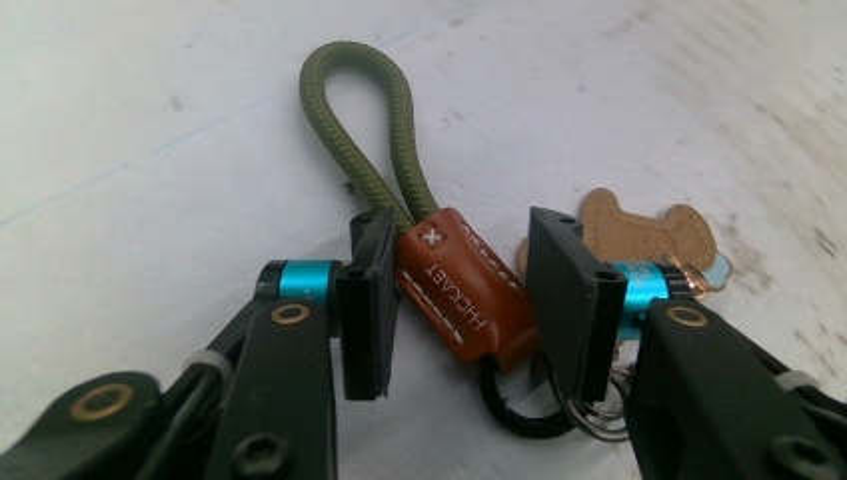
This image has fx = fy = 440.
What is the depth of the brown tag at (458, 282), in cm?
9.4
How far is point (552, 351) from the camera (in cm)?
8.4
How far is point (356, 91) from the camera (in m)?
0.137
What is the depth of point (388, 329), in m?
0.081
